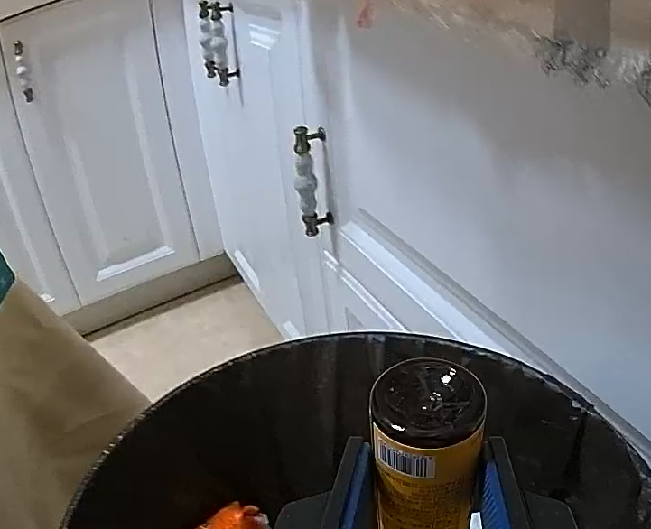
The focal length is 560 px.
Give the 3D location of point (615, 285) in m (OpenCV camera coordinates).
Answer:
(0.148, 0.009, 0.258)

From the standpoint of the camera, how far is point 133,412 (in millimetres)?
393

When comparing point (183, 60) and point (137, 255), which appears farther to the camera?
point (137, 255)

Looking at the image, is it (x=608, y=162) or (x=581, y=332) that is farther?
(x=581, y=332)

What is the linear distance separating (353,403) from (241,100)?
0.567 m

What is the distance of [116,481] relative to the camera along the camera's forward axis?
0.266m

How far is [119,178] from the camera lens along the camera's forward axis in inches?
43.28

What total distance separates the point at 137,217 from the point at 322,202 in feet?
2.337

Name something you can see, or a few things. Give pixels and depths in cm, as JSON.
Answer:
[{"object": "yellow label", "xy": [426, 468], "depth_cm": 10.3}, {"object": "open bin", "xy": [607, 440], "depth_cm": 22.7}]

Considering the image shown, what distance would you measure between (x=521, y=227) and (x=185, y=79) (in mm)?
906

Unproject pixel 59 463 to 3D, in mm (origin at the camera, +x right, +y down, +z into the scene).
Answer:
(-179, 122, 317)

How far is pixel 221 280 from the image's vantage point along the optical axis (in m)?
1.340

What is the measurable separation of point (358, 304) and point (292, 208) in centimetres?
17.4

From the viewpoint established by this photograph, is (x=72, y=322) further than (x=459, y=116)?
Yes

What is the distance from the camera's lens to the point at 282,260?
840mm

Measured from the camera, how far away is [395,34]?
37.2 centimetres

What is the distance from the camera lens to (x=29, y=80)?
907 mm

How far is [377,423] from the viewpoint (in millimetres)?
106
